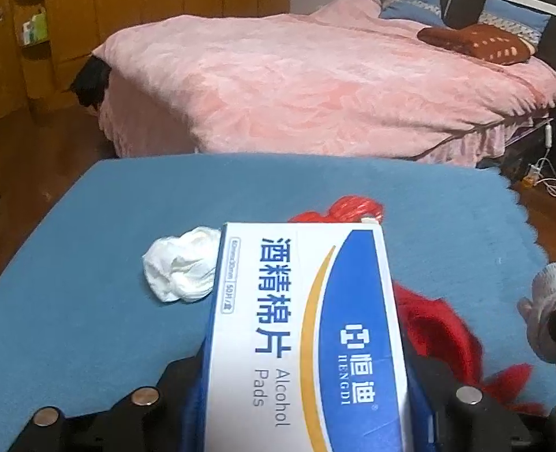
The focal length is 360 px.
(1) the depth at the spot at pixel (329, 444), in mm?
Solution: 72 mm
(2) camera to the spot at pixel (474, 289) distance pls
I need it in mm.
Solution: 277 mm
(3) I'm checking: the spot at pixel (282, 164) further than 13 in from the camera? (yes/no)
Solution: Yes
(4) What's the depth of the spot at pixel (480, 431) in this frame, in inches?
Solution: 2 in
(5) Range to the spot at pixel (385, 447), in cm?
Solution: 7 cm
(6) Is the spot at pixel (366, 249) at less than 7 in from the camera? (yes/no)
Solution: Yes
